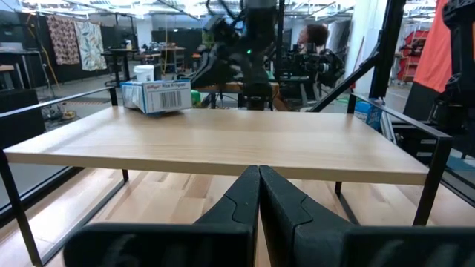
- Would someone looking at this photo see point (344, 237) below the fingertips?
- Yes.
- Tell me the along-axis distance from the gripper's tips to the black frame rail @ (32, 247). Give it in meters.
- It's 0.125 m.
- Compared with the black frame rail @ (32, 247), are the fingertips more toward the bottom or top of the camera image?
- The fingertips are closer to the top edge than the black frame rail @ (32, 247).
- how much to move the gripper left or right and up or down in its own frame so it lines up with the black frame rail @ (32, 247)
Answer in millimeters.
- You'd move 258 mm left and 168 mm down.
